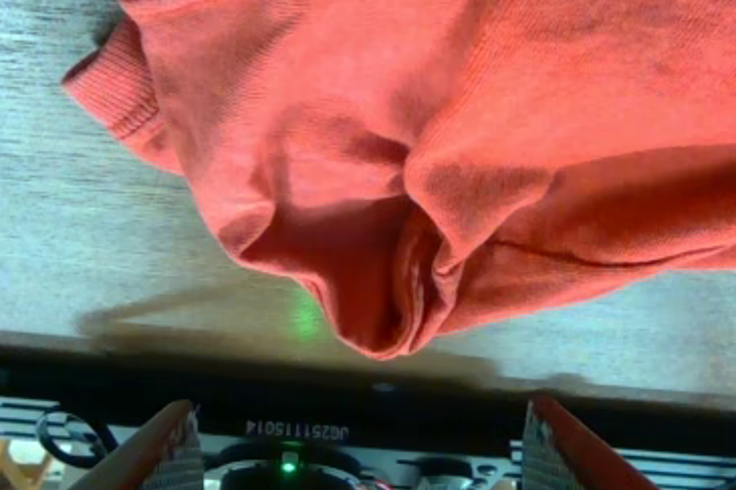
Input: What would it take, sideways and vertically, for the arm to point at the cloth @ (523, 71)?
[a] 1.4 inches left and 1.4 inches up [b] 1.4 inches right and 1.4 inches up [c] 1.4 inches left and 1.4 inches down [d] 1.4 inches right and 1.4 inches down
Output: b
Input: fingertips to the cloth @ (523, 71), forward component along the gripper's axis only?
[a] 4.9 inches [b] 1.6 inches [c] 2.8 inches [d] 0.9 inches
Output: c
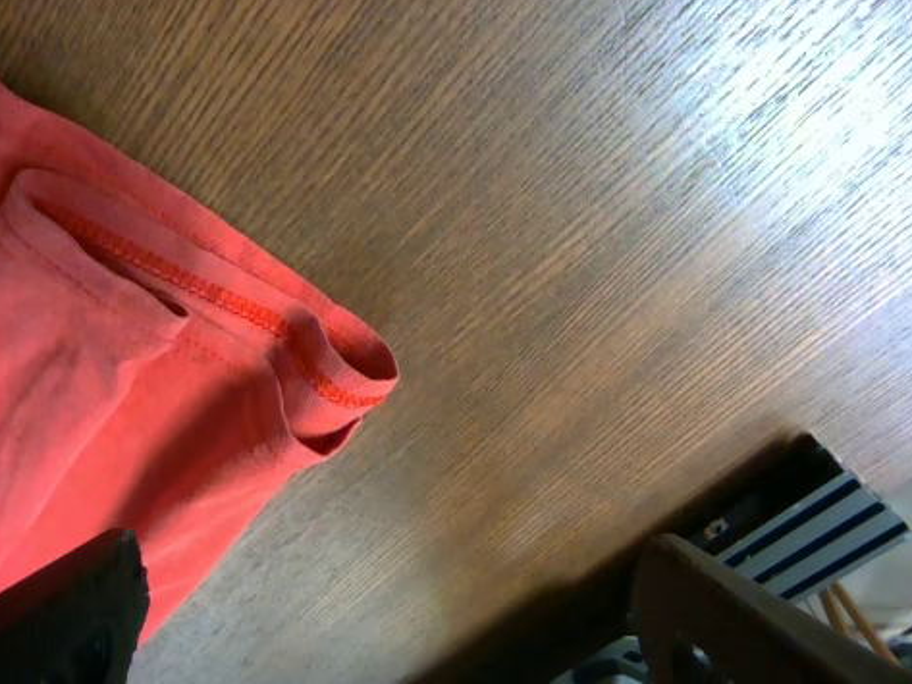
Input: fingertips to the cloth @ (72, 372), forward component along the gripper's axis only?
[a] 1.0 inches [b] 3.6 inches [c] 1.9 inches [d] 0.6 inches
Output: b
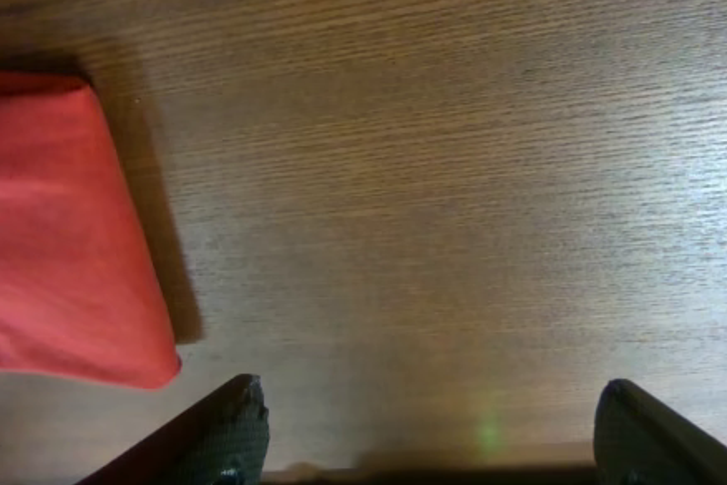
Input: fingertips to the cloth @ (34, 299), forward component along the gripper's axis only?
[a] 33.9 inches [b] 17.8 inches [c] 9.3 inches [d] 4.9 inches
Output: d
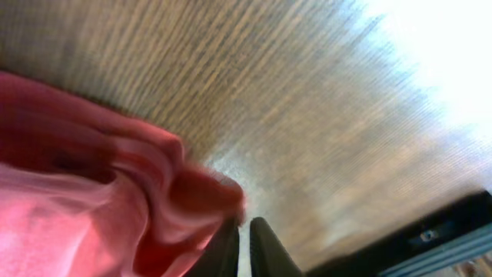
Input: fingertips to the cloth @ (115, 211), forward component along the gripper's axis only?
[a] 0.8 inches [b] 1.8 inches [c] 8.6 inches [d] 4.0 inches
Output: a
